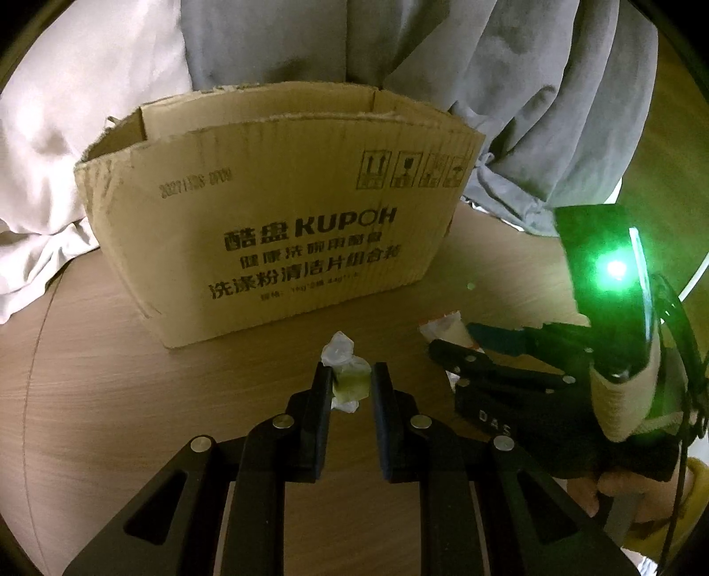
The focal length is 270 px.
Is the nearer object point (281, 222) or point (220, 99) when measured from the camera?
point (281, 222)

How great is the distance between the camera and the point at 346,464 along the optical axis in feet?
0.470

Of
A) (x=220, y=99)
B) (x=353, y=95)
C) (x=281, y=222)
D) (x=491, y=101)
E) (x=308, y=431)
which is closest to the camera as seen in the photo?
(x=308, y=431)

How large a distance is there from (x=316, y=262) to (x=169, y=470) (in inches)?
5.46

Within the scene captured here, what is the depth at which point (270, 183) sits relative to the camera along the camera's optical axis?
0.362 feet

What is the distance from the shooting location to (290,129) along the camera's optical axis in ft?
0.306

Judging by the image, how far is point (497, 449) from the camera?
0.061 meters

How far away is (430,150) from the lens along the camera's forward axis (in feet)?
0.432

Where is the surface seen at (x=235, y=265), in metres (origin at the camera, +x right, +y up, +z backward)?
(-0.064, 0.019, -0.139)

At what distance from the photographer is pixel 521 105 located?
0.238m

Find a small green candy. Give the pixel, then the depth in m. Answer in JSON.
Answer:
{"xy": [350, 382], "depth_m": 0.119}

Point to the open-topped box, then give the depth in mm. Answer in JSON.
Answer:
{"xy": [274, 230], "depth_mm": 134}

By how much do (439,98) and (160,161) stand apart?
0.250m

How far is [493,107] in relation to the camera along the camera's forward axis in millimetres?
260

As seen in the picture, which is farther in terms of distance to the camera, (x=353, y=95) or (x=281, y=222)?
(x=353, y=95)

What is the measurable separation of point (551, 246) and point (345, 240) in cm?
41.5

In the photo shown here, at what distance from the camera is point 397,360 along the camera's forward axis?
197 mm

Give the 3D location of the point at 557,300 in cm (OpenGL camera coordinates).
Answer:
(26.7, 0.0, -28.1)

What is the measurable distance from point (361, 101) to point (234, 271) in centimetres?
20.9
